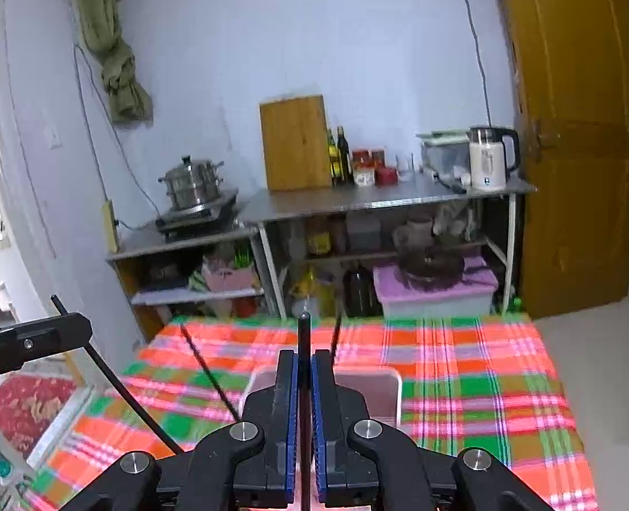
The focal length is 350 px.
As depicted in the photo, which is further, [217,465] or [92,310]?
[92,310]

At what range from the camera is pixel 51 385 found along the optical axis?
1.56 m

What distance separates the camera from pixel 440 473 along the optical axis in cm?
6.3

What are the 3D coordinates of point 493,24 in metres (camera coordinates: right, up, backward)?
(0.901, 1.162, -1.305)

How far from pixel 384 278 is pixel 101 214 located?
1.34 metres

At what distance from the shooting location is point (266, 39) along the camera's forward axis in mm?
1468

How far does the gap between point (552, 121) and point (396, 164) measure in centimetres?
79.7

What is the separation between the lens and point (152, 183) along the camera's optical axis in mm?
1766

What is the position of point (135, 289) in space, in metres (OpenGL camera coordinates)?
(-0.881, -0.159, -1.565)

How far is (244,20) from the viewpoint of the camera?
1431mm

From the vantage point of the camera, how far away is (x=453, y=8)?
1302 millimetres

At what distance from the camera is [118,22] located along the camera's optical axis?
127.1cm

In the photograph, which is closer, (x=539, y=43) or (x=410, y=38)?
(x=539, y=43)

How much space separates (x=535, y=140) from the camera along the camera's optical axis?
119.5cm

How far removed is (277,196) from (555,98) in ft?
4.41

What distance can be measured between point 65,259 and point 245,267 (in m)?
0.77

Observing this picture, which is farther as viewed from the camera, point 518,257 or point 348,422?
point 518,257
